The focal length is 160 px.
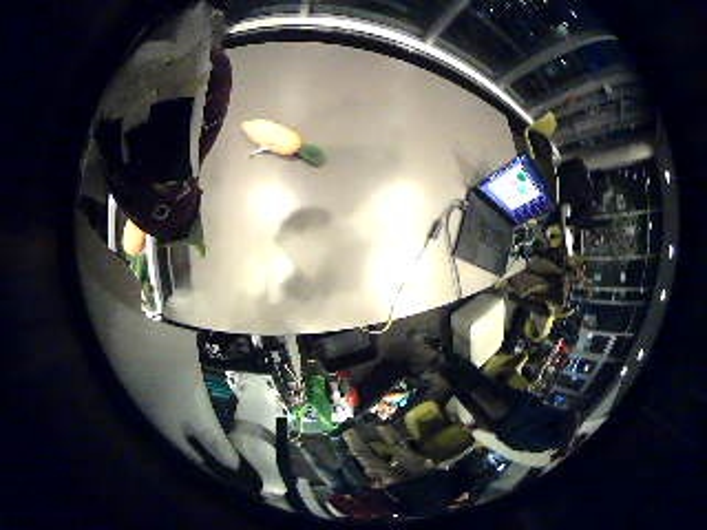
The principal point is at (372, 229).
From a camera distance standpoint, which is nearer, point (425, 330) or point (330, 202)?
point (330, 202)

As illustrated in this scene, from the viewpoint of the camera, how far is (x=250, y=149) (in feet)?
1.075

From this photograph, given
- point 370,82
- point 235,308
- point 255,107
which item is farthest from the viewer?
point 370,82

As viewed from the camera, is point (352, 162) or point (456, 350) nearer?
point (352, 162)

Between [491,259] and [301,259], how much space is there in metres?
0.666

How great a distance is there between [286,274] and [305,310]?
9.8cm

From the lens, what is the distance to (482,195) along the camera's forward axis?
0.547m

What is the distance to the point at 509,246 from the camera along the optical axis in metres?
0.618

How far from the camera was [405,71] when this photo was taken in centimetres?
51.4

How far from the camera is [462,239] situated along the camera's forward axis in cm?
51.0

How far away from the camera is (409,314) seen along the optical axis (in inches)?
17.30

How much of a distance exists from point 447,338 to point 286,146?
181.3 cm

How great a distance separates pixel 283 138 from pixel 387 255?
0.376 meters

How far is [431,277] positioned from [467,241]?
0.579 feet

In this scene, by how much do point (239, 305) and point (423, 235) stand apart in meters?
0.521

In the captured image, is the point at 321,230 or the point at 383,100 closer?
the point at 321,230

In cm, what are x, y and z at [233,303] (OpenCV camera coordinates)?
(-34.1, 19.9, 28.8)

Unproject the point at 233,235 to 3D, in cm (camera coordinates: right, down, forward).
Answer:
(-32.8, 3.4, 30.5)

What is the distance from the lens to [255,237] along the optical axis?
32.4 cm

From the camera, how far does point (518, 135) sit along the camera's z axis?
173.9cm

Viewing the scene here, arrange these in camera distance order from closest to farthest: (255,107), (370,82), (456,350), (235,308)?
(235,308)
(255,107)
(370,82)
(456,350)

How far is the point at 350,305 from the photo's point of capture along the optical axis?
0.386 metres

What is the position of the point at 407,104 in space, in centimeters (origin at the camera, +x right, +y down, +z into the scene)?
(11.0, -39.9, 49.6)
